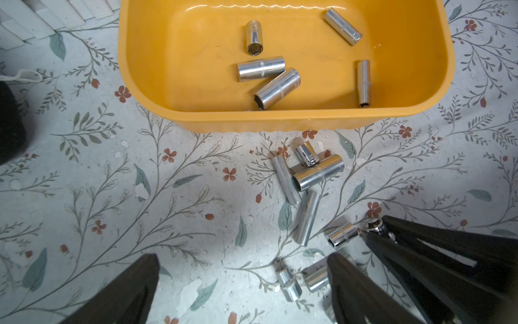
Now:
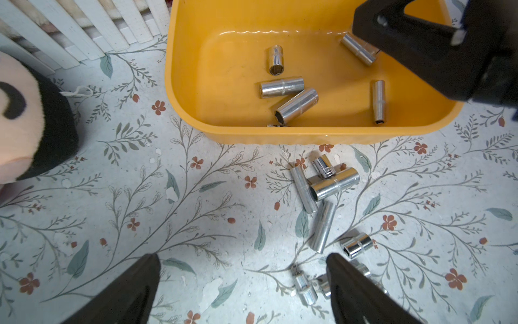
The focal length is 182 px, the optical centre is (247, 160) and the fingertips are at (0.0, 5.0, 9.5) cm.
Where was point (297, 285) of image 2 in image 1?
[280, 280]
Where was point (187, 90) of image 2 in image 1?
[151, 72]
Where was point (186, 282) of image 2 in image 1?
[162, 286]
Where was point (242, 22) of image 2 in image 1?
out of view
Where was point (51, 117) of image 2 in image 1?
out of view
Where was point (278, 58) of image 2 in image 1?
[257, 36]
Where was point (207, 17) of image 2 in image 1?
out of view
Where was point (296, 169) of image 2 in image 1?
[277, 158]
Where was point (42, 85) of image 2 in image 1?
out of view
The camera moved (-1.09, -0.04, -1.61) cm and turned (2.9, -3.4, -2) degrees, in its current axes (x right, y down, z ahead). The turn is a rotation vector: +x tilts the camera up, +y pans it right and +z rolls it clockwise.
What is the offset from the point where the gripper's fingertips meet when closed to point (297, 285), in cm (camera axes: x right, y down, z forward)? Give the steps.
In image 1: (280, 280)
Lens distortion: small
With the camera's turn undone = (280, 280) rotated by (-2.9, 3.4, 2) degrees = (288, 297)
Shift in y = 297 - 285 = 12 px
Pixels from centre = 297 - 160 = 137 px
Depth = (focal length * move down - pixels from centre * move ahead) / shift = (182 * (-0.04) - 137 * (-1.61)) / 12 = (-7.28 - (-220.57)) / 12 = 213.29 / 12 = 17.8 cm
Right of the camera ≈ 4.9 cm
Down from the camera ≈ 11.5 cm
Offset = (right, down, depth) - fingertips = (4.9, 11.5, 17.8) - (0.0, 5.0, 9.5) = (4.9, 6.5, 8.3) cm
Would the fingertips close on that exact spot? no
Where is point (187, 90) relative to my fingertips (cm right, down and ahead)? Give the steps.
In image 1: (151, 72)
Lens distortion: small
With the camera's turn undone = (151, 72) rotated by (-2.9, 3.4, 2) degrees = (169, 82)
Shift in x = 169 - 187 = -18 px
Pixels from centre = 169 - 247 = -78 px
Depth = (focal length * move right - pixels from centre * move ahead) / shift = (182 * (-1.09) - (-78) * (-1.61)) / (-18) = (-198.38 - 125.58) / (-18) = -323.96 / (-18) = 18.0 cm
Right of the camera ≈ -5.9 cm
Down from the camera ≈ -6.5 cm
Offset = (right, down, depth) - fingertips = (-5.9, -6.5, 18.0) - (0.0, 5.0, 9.5) = (-5.9, -11.5, 8.5) cm
Would the fingertips close on that exact spot? no
